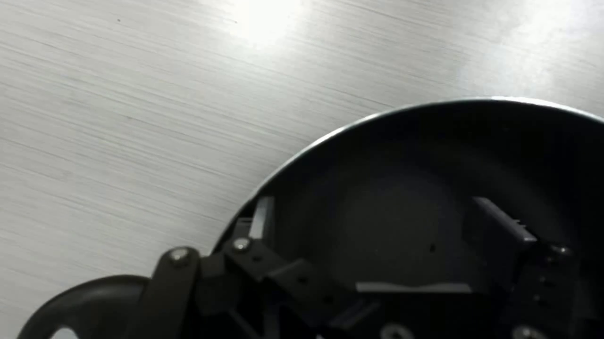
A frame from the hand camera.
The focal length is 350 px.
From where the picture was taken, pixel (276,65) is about 9.7 inches away.
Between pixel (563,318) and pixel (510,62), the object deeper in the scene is pixel (510,62).
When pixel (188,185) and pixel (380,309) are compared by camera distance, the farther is pixel (188,185).
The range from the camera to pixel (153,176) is 10.1 inches.
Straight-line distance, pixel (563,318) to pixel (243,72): 8.7 inches.
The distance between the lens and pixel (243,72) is 9.7 inches.
